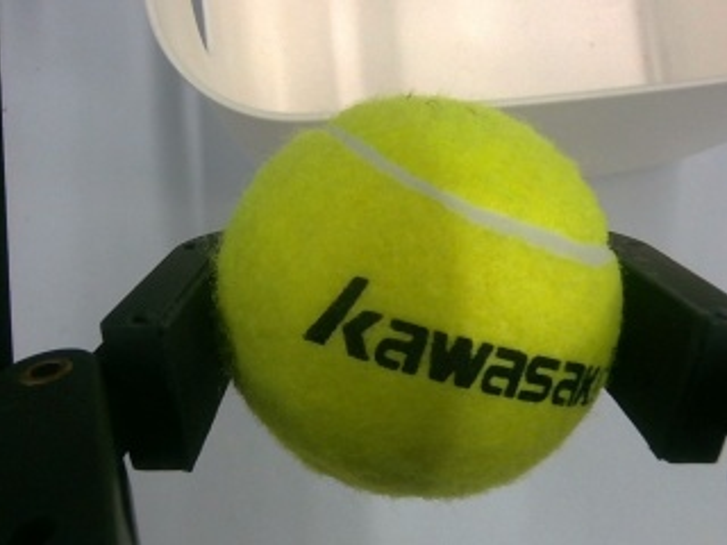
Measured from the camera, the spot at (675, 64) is 10.9 inches away.
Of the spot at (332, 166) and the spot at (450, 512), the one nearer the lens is the spot at (332, 166).
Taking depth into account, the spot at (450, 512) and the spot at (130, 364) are 9.2 inches apart.
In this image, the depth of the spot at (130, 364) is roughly 2.8 inches.
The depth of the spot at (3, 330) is 14.0 inches.
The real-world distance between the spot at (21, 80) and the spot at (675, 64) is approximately 14.4 inches.
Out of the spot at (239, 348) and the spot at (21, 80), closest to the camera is the spot at (239, 348).
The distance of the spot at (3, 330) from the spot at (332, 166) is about 15.1 inches.
